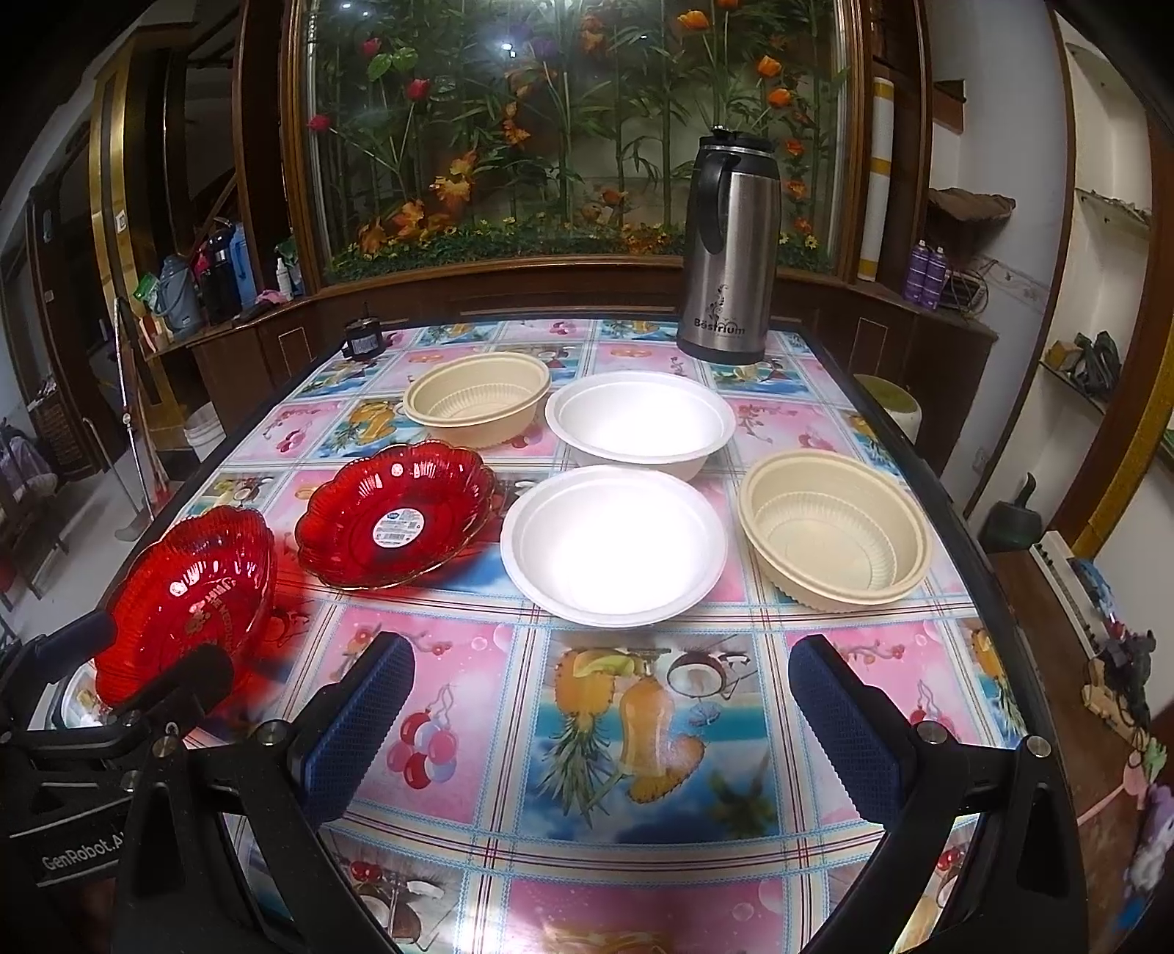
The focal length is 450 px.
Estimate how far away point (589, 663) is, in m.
0.245
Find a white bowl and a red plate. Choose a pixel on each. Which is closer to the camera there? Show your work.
White bowl: at (613, 548), depth ≈ 30.7 cm
Red plate: at (401, 511), depth ≈ 34.0 cm
Depths: 30.7 < 34.0
Closer to the camera: white bowl
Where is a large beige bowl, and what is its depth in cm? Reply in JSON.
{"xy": [833, 531], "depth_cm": 32.0}
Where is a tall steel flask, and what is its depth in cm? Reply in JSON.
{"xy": [735, 200], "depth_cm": 41.5}
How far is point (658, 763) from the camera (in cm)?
19.7
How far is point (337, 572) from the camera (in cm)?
27.7
